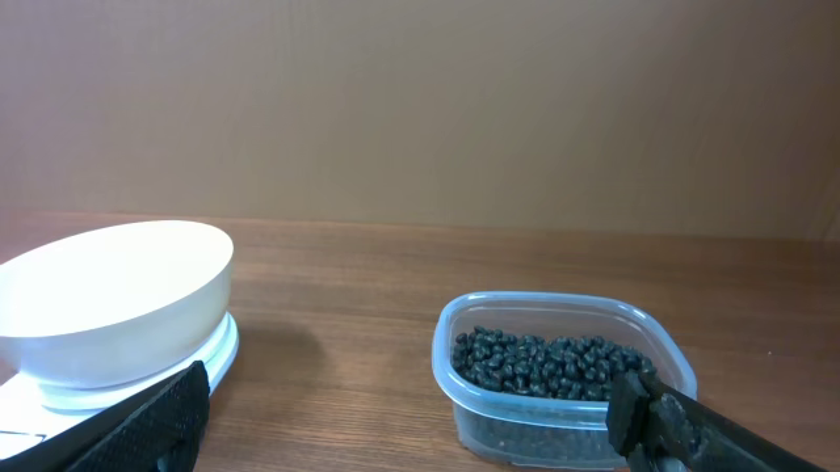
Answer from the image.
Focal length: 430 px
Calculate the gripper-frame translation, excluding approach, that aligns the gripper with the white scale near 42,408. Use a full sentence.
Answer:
To aim the arm at the white scale near 42,408, jog it 26.3 centimetres to the left and 16.3 centimetres down.
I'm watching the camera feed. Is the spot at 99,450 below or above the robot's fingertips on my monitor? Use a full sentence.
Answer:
In the camera image, the spot at 99,450 is below the robot's fingertips.
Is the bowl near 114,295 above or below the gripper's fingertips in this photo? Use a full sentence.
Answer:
The bowl near 114,295 appears above the gripper's fingertips in the photo.
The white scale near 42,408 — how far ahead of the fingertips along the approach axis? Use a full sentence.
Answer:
Counting only the direction the gripper points, the white scale near 42,408 is ahead of the jaw tips by 14.5 centimetres.
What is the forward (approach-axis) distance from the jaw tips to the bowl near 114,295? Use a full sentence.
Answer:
The along-axis distance from the fingertips to the bowl near 114,295 works out to 24.4 centimetres.
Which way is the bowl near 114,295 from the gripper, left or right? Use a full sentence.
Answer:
In the photo, the bowl near 114,295 is found to the left of the gripper.
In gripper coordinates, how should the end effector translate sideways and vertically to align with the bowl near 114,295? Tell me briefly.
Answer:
Move 26.9 centimetres to the left and 13.3 centimetres down.
